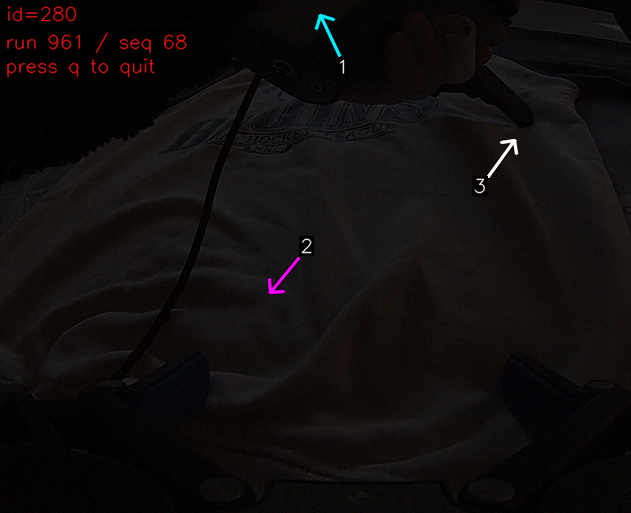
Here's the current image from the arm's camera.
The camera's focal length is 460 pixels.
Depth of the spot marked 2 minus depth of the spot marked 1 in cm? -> 4.8 cm
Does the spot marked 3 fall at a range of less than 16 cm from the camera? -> no
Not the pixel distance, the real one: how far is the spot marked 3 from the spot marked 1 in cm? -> 14.7 cm
